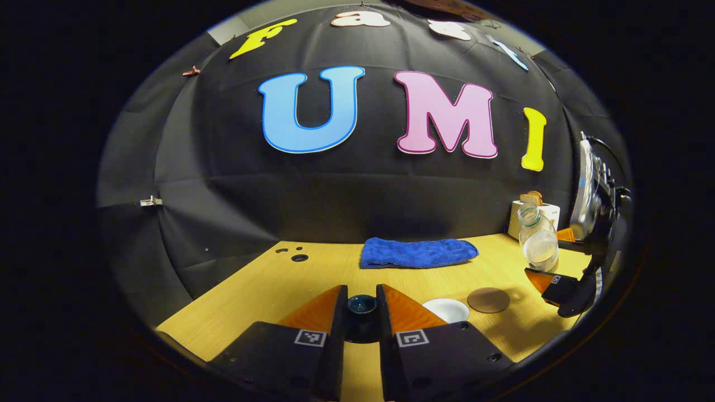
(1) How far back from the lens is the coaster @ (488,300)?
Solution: Estimated at 22.6cm.
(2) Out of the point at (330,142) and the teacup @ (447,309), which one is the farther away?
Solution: Looks like the point at (330,142).
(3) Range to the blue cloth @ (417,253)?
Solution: Approximately 48.5cm.
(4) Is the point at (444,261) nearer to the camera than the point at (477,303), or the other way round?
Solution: The point at (477,303) is in front.
